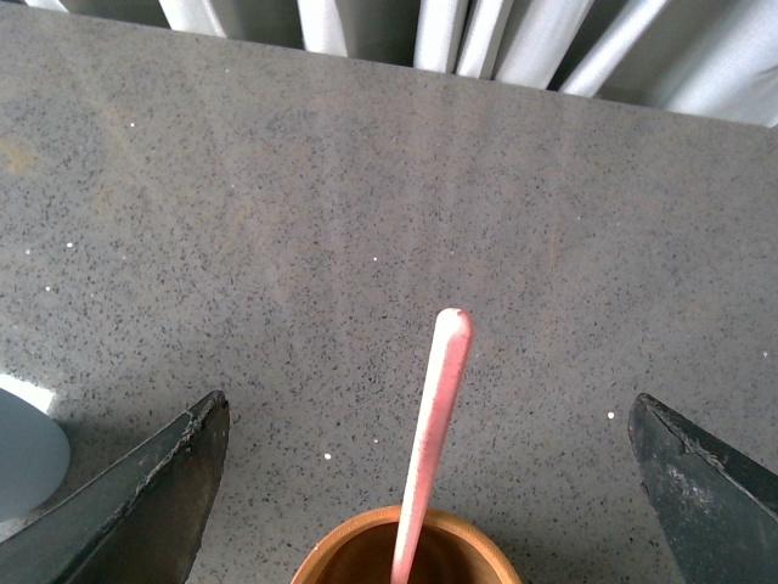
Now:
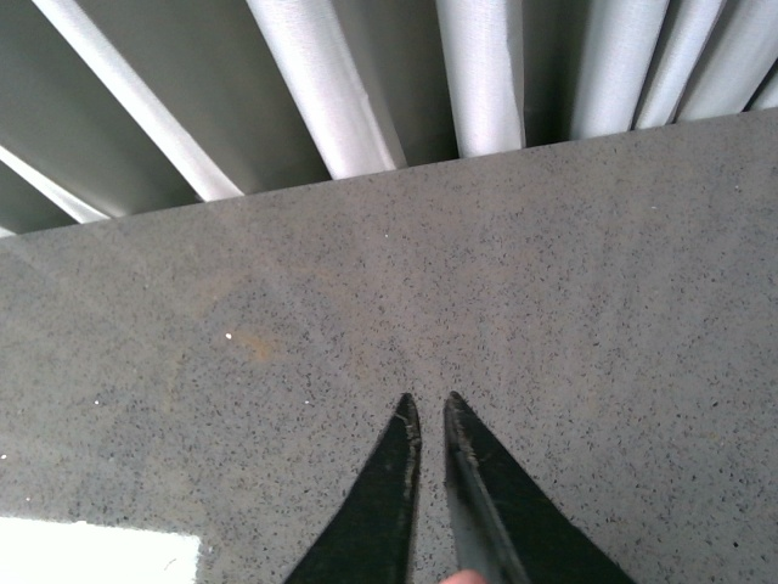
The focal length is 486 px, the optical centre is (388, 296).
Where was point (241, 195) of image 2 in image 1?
[64, 10]
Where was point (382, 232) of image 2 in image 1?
[183, 91]
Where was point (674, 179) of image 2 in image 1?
[459, 127]
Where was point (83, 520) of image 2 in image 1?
out of view
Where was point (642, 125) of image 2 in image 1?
[459, 72]
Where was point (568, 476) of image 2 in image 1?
[235, 340]
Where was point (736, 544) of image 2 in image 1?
[338, 422]
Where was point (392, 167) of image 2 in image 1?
[222, 35]
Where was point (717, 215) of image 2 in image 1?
[475, 168]
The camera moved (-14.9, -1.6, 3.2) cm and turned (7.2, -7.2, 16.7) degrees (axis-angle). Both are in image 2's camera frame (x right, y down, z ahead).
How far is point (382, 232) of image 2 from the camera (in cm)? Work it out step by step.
Same point in image 1: (183, 91)
Lens distortion: small
Without the rotation = (183, 91) rotated by (-7.2, 7.2, -16.7) degrees = (220, 219)
Parallax in x = 220 - 382 = -162 px
Pixels from centre = 220 - 388 = -168 px
Depth = (focal length * move right - pixels from centre * move ahead) / parallax = (486 * (-14.9) - (-168) * 3.2) / (-162) = (-7241.4 - (-537.6)) / (-162) = -6703.8 / (-162) = 41.4 cm
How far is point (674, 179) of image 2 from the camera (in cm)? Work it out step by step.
Same point in image 1: (459, 127)
Lens distortion: small
Without the rotation = (459, 127) rotated by (-7.2, 7.2, -16.7) degrees = (476, 168)
Parallax in x = 476 - 674 = -198 px
Pixels from centre = 476 - 388 = 88 px
Depth = (focal length * move right - pixels from centre * move ahead) / parallax = (486 * (-14.9) - 88 * 3.2) / (-198) = (-7241.4 - 281.6) / (-198) = -7523 / (-198) = 38.0 cm
